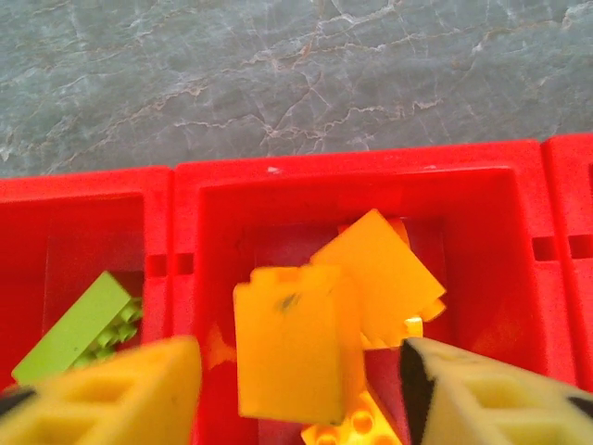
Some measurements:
In a swap of the blurred orange brick near (292, 344) and the lime green lego near (75, 328), is the lime green lego near (75, 328)'s trip across the image toward the left or right?
Right.
Suppose the lime green lego near (75, 328) gets bumped rightward in the photo. Does that move it toward the centre?
Yes.
Consider two claims. First: the blurred orange brick near (292, 344) is farther from the lens than the lime green lego near (75, 328). Second: the lime green lego near (75, 328) is farther from the lens than the blurred orange brick near (292, 344). Which one is wrong, the second claim or the first claim?
The first claim.
